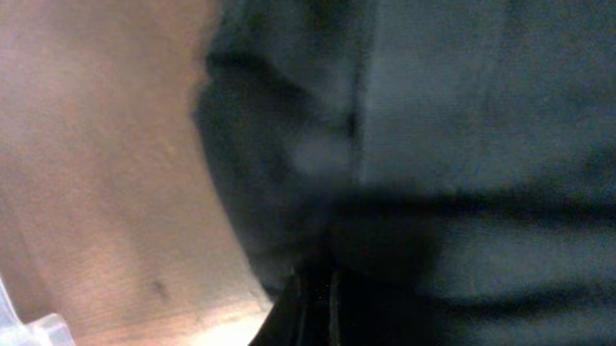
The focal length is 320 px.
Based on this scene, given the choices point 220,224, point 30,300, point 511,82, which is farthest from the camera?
point 30,300

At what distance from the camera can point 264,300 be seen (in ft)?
0.369

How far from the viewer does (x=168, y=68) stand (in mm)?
113

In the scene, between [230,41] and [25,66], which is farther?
[25,66]

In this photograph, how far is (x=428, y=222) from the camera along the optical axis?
0.304ft

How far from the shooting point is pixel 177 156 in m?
0.118

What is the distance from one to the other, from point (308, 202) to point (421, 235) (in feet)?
0.116

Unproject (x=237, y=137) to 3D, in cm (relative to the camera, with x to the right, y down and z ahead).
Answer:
(-2.3, -1.2, 10.4)

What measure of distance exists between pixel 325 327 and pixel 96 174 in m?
0.121

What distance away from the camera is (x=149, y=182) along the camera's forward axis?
12.5cm

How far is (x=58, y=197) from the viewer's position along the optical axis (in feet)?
0.476

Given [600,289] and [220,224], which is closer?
[600,289]

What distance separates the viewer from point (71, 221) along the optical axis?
0.474 feet

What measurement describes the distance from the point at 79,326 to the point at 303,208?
0.450ft

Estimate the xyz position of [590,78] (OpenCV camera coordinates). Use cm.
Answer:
(6.8, -2.3, 7.6)

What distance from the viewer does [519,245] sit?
86 mm

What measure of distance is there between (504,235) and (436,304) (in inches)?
1.09

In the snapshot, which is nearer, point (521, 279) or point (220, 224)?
point (521, 279)

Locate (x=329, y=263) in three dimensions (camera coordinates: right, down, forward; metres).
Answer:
(0.007, 0.029, 0.103)

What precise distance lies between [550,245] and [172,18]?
136 mm

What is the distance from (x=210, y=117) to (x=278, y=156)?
2.7 centimetres

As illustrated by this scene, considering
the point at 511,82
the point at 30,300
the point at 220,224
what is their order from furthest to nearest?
the point at 30,300
the point at 220,224
the point at 511,82

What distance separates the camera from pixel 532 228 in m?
0.085
